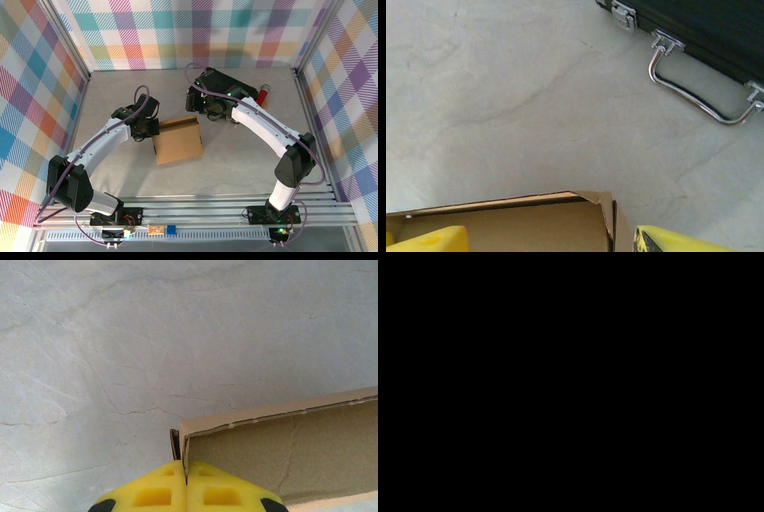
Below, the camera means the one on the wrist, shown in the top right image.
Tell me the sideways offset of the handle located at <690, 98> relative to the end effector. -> Right by 13.8 centimeters
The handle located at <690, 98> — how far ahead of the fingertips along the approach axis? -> 18.3 centimeters
